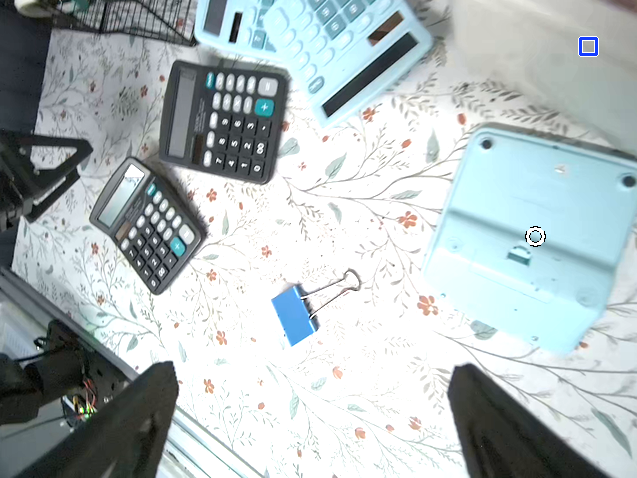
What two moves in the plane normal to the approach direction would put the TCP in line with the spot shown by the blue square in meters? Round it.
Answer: 0.11 right and 0.09 up
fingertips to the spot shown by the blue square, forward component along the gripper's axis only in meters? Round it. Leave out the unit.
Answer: 0.08
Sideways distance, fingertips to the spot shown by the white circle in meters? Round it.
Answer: 0.17 right
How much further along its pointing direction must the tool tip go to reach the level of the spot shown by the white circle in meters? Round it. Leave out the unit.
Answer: 0.13
